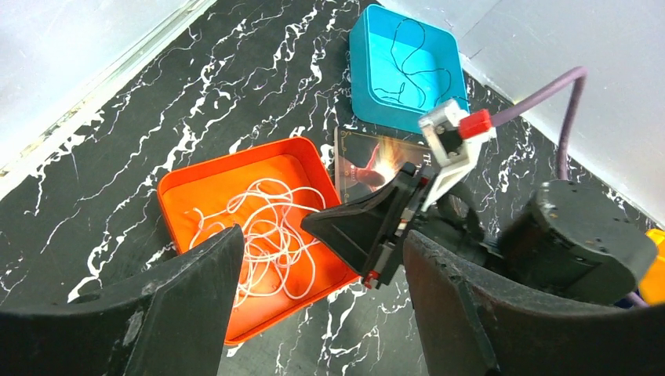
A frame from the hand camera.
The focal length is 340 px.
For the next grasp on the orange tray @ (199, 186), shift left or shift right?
left
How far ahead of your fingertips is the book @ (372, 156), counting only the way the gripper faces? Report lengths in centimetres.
28.1
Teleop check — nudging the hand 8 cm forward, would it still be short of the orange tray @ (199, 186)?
yes
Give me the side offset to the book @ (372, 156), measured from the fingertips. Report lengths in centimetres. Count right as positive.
+7.1
